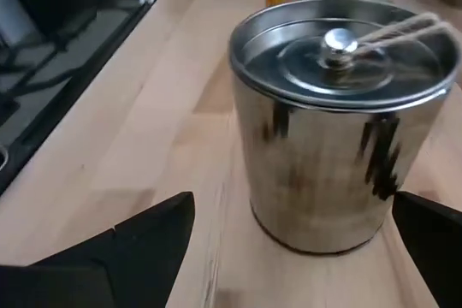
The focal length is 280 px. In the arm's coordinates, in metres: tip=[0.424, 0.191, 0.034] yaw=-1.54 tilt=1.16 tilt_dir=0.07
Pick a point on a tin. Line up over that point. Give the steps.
Tin: pixel (340, 120)
Spot straight below the gripper: (300, 202)
Gap right in the picture ≈ 0.011 m
Gap up in the picture ≈ -0.006 m (measured parallel to the ground, though from here the point appears above the landing spot)
Picture right, in the arm's axes = (cos(yaw), sin(yaw)) = (cos(-1.54), sin(-1.54)) = (0.031, -1.000)
Picture up, in the arm's axes = (-sin(yaw), cos(yaw)) = (1.000, 0.031)
Move = gap right × picture right + gap up × picture up = 0.011 × (0.031, -1.000) + (-0.006) × (1.000, 0.031) = (-0.006, -0.011) m
New position = tip + move = (0.424, 0.191) + (-0.006, -0.011) = (0.418, 0.180) m
Length of the move = √((-0.006)² + (-0.011)²) = 0.013 m
Already lined up (within 0.02 m)? 0.013 < 0.02, so yes
